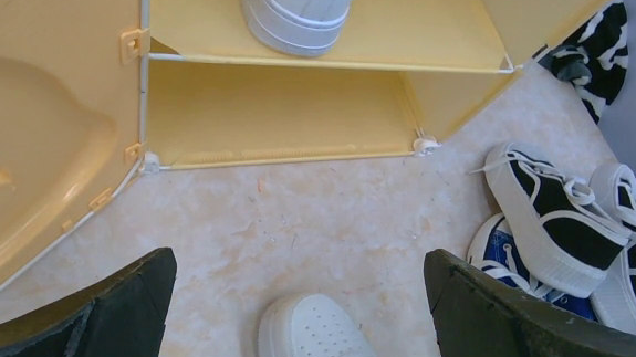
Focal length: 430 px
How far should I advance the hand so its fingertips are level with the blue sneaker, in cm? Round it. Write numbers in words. nineteen centimetres
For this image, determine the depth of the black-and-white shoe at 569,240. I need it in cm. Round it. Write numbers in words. forty-one centimetres
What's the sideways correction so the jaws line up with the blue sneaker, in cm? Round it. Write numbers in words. twenty-two centimetres right
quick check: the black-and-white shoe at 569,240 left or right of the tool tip right
